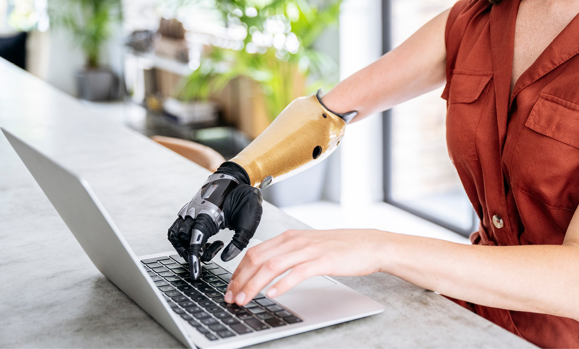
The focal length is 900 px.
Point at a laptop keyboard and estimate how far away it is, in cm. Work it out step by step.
Pixel: (211, 300)
Opposite edges: (141, 261), (299, 322)
Size in pixels = √((299 − 141)² + (322 − 261)²) = 169 px
Actual size ≈ 18.3 cm
Distance from the camera = focal length × actual size / size in pixels = 900 × 18.3 / 169 = 97.5 cm
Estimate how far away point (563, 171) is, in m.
1.16
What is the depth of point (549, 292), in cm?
102.0
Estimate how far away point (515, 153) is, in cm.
121.1
